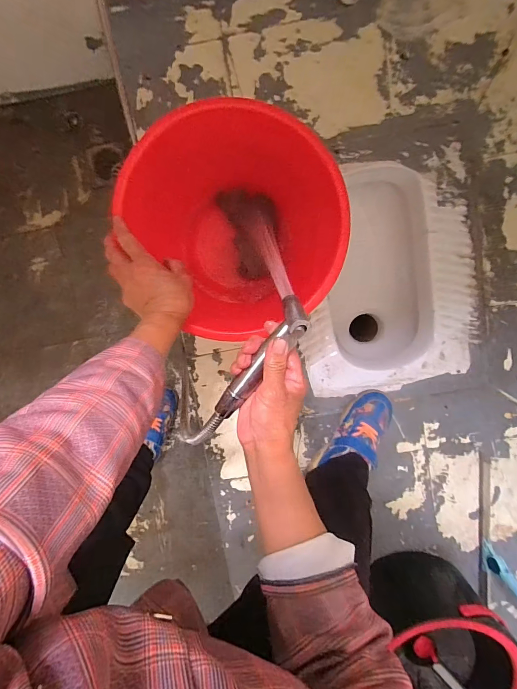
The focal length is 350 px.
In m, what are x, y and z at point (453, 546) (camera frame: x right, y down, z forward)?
(0.445, 0.461, 0.794)

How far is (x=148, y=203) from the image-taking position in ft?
1.638

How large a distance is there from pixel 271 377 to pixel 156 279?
0.638ft

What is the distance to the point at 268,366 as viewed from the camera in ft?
1.093

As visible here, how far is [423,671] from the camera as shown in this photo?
2.377 ft

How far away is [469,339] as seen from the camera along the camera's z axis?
2.442 feet

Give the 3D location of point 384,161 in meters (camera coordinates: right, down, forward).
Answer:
(0.254, -0.369, 0.700)

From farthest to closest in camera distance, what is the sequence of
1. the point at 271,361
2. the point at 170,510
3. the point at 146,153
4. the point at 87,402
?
the point at 170,510
the point at 146,153
the point at 271,361
the point at 87,402

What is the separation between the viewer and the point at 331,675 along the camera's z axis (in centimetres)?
27.5

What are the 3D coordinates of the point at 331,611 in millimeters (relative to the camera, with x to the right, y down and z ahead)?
(63, 230, 299)

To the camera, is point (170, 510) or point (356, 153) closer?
point (356, 153)

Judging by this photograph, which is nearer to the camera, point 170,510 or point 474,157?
point 474,157

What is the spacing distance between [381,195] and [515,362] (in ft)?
1.493

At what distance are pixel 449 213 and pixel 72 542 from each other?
81.0 cm

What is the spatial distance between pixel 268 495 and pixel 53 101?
1.022m

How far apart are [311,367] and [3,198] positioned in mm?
903

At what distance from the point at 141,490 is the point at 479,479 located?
750 millimetres

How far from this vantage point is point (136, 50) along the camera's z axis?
66.0cm

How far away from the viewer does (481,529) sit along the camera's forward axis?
2.583ft

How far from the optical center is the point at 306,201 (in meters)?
0.516

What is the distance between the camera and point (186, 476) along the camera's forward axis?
39.54 inches

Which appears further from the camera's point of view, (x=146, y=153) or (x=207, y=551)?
(x=207, y=551)

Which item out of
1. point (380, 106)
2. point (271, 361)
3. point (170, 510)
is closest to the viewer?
point (271, 361)
